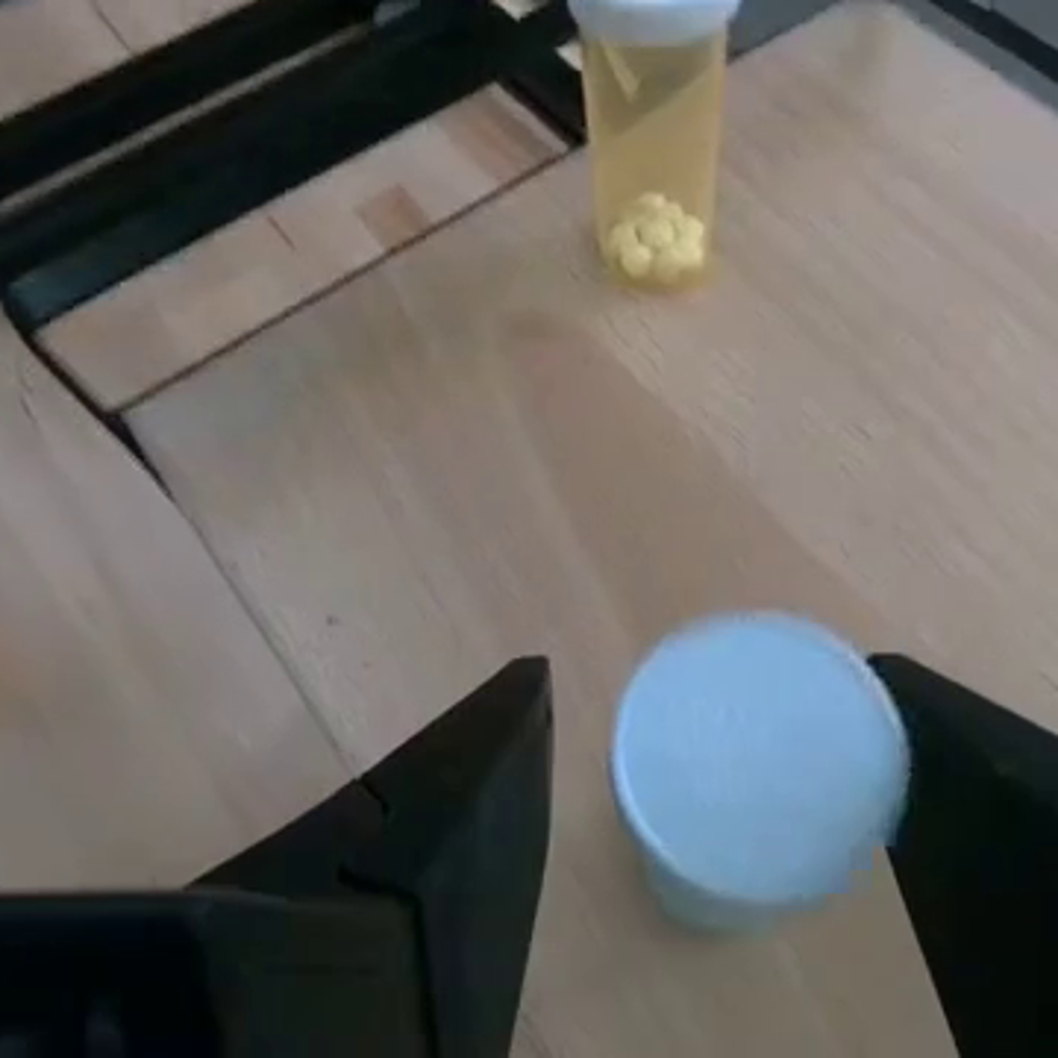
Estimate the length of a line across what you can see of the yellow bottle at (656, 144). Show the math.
Physical size ~ 2.2 cm
Endpoints: (589, 144), (718, 144)
Size in the image = 718 - 589 = 129 px
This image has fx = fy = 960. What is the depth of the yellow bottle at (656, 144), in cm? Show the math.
Depth = focal length * physical size / size in the image = 960 * 2.2 / 129 = 16.4 cm
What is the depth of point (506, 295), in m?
0.19
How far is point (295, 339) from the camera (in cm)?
18.5
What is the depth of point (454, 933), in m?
0.07
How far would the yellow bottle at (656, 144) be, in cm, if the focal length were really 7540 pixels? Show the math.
Depth = focal length * physical size / size in the image = 7540 * 2.2 / 129 = 128.6 cm
